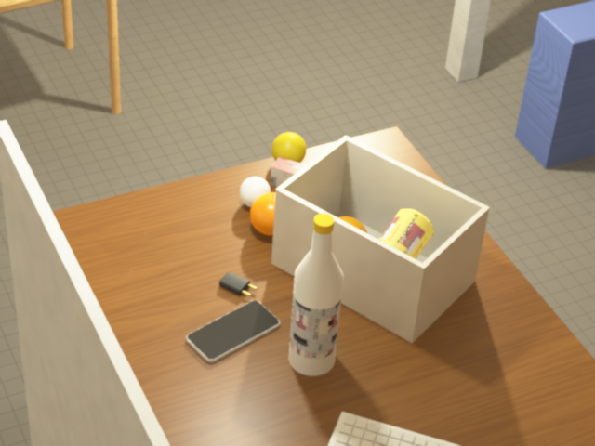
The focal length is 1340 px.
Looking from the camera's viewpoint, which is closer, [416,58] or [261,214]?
[261,214]

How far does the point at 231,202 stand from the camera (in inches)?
98.13

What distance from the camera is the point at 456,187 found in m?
3.813

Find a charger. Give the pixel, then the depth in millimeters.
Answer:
[235, 283], 2306 millimeters

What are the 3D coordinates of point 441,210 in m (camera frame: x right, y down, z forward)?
(0.248, -0.022, 2.317)

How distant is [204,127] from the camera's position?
3.961 meters

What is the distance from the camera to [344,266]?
7.380ft

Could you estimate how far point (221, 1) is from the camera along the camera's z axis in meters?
4.500

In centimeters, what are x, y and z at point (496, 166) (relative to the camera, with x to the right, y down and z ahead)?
(57.9, -16.3, 389.5)

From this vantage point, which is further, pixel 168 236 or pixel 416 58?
pixel 416 58

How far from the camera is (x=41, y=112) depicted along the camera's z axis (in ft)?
13.036

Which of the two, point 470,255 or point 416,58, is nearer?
point 470,255

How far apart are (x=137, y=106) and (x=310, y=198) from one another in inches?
69.48

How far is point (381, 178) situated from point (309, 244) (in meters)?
0.195

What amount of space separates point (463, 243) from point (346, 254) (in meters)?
0.195

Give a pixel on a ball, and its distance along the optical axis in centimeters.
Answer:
(253, 190), 244.5 centimeters

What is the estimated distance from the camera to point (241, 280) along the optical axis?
2.314 meters

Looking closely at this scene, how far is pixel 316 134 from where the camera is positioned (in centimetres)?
396.7

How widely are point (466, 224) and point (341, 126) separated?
71.41 inches
